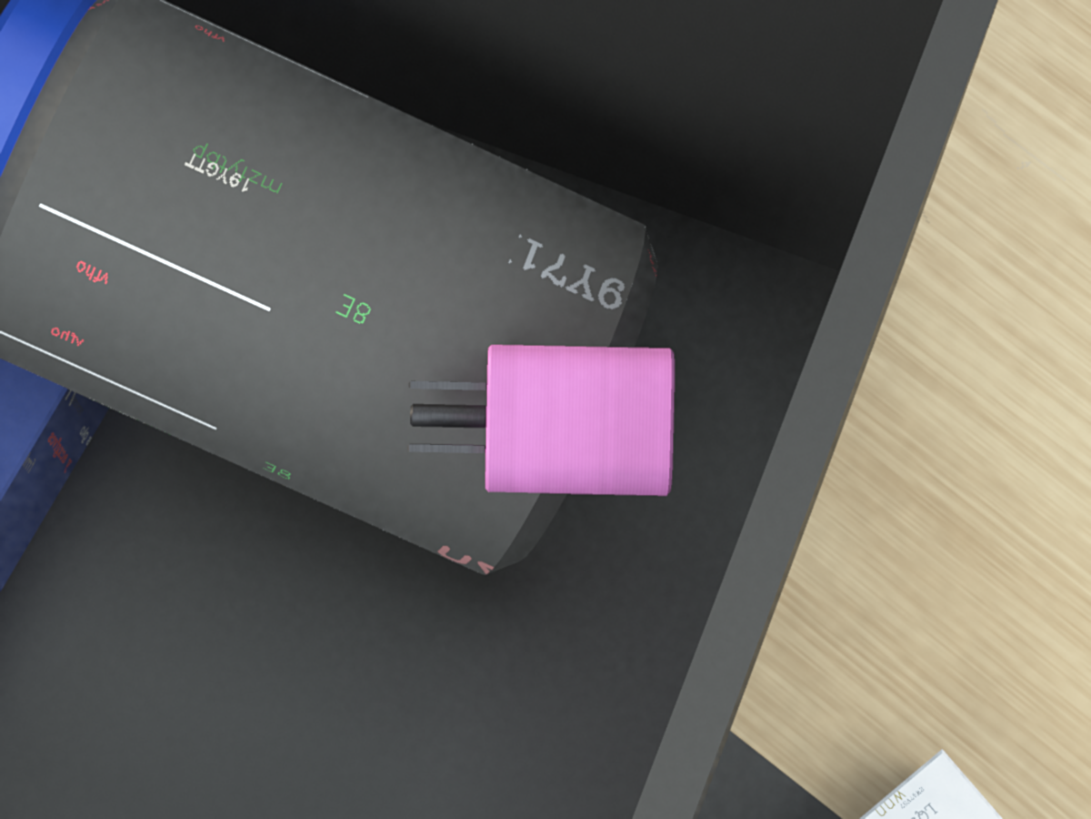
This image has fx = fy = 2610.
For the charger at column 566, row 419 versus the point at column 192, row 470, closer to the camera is the charger at column 566, row 419.
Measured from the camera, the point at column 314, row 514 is 64.2 cm away.
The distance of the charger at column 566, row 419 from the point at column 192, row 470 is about 15.8 cm.
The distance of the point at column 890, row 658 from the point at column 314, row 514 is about 14.5 cm.
